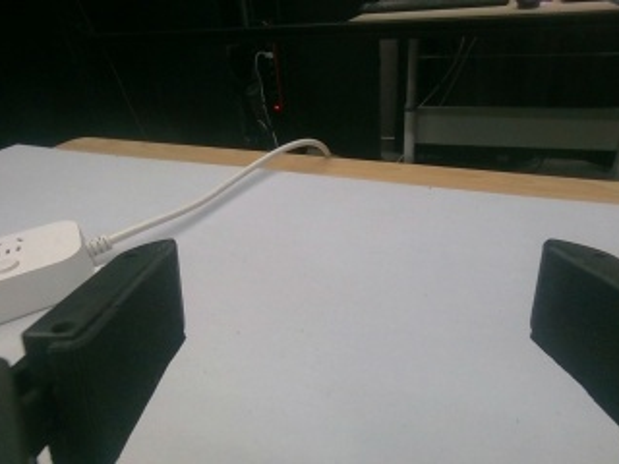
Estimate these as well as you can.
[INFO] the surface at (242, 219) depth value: 37.5 cm
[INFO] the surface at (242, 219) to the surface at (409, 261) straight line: 15.4 cm
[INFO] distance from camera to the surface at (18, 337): 26.2 cm
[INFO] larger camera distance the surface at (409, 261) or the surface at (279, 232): the surface at (279, 232)
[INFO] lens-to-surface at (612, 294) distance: 7.6 cm
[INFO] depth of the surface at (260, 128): 206.8 cm
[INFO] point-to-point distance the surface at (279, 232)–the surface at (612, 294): 28.5 cm
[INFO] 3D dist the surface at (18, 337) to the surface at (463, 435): 26.3 cm
